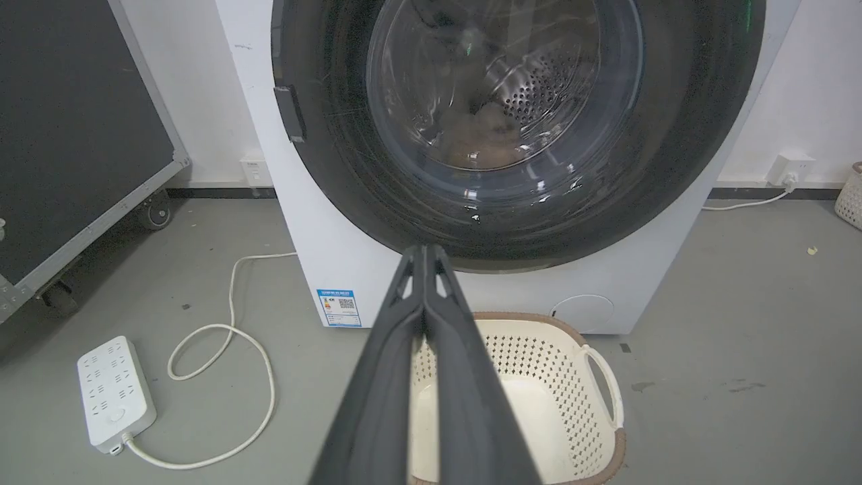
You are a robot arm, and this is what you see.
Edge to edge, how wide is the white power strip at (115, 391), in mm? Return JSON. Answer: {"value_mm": 114}
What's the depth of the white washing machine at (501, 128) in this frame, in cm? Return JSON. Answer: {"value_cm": 45}
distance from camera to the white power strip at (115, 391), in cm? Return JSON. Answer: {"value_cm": 58}
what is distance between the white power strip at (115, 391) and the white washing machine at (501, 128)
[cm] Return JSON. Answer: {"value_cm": 82}
